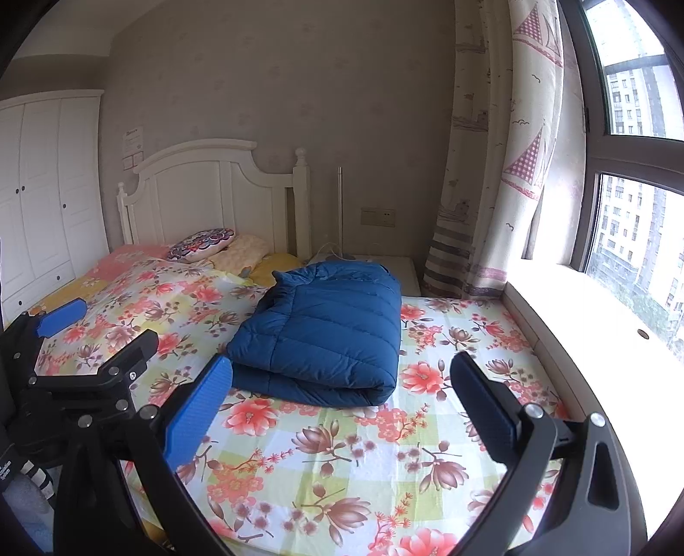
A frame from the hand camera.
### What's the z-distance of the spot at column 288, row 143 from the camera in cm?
It's about 122.0 cm away.

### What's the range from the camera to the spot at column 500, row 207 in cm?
Around 53.4 cm.

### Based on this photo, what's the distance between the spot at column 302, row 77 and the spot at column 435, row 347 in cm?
~133.9 cm

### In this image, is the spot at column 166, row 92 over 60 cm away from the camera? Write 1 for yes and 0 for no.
1

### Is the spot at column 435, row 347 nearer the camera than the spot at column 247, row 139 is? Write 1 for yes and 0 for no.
1

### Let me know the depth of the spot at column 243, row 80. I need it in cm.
Roughly 109.8 cm from the viewpoint.

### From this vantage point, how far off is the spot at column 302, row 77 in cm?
It's about 106.1 cm away.

